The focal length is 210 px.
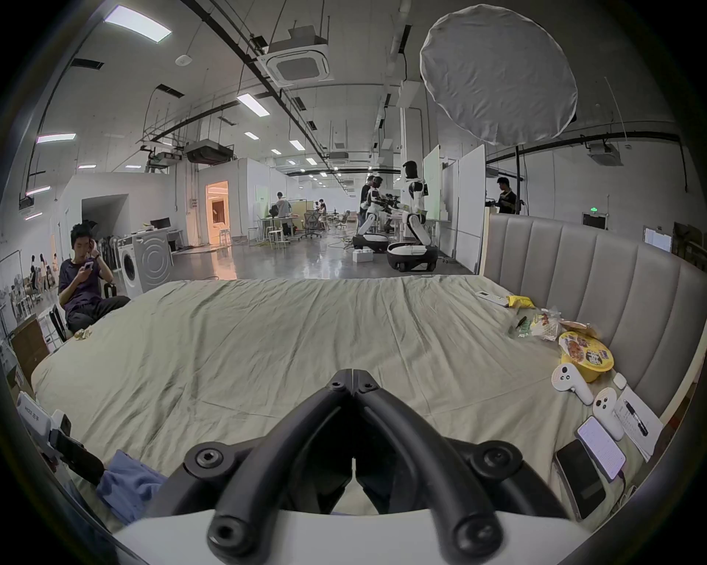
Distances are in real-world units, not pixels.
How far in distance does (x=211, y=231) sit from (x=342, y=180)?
4975 millimetres

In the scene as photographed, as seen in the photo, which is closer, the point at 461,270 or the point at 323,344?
the point at 323,344

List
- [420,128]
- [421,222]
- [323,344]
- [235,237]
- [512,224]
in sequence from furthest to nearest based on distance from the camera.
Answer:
[235,237]
[420,128]
[421,222]
[512,224]
[323,344]

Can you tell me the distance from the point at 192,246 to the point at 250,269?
447.1 centimetres

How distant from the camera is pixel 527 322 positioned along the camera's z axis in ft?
1.739

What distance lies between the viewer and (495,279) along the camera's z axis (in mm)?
887

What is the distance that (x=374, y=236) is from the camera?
4.010 metres

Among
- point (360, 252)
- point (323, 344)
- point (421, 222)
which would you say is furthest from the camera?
point (360, 252)

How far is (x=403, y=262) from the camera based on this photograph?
2.764 meters

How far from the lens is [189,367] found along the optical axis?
369 millimetres

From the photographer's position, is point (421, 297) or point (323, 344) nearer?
point (323, 344)

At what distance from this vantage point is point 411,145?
4932 millimetres

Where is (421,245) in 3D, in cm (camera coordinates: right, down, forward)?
(94.8, -52.0, 279.1)

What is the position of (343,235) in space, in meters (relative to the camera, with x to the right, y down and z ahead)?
(-0.310, -1.384, 6.071)

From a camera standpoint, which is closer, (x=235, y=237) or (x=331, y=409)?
(x=331, y=409)

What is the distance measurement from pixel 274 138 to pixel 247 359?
8.213 m

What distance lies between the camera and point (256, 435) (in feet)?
0.822

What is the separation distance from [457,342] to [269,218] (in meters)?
6.149

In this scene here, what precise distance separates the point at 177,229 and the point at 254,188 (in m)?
3.105

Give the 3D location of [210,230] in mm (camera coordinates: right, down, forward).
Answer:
(-5046, -1847, 6119)

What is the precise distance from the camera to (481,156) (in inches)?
78.87

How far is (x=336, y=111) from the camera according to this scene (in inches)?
220.11

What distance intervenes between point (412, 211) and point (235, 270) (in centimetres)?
309.3
